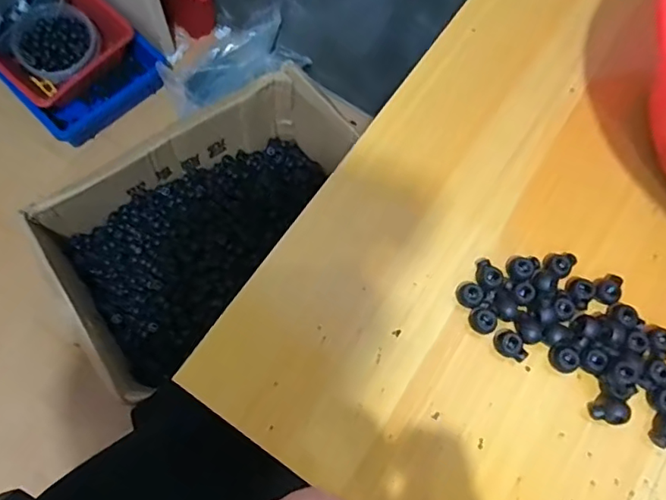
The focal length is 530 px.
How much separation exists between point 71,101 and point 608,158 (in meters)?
0.87

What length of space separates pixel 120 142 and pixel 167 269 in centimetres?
34.4

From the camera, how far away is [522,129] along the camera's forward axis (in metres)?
0.45

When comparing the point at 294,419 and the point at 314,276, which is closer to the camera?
the point at 294,419

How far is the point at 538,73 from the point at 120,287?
0.60 meters

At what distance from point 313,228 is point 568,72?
0.27 meters

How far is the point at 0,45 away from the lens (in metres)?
0.98

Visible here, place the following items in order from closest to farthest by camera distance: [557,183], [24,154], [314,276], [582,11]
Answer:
[314,276]
[557,183]
[582,11]
[24,154]

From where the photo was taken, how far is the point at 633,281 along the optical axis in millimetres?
407

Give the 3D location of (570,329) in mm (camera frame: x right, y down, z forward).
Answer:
(165, 56, 384)

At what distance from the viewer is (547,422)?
367mm

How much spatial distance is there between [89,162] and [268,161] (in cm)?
33.2

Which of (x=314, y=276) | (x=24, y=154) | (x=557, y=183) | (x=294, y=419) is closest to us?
(x=294, y=419)

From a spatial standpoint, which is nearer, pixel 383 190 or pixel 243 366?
pixel 243 366

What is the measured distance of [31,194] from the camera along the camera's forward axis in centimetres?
90.1

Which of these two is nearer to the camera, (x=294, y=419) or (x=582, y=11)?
(x=294, y=419)

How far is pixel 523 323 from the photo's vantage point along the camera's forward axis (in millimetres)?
378

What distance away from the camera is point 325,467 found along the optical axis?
0.34 metres

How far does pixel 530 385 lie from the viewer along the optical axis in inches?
14.76

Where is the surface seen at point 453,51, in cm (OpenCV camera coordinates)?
(10.3, -17.1, 47.6)

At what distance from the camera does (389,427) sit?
14.04 inches

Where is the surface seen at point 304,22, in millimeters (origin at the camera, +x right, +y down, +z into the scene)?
(-51, -390, 929)

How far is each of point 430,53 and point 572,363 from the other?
10.96 inches
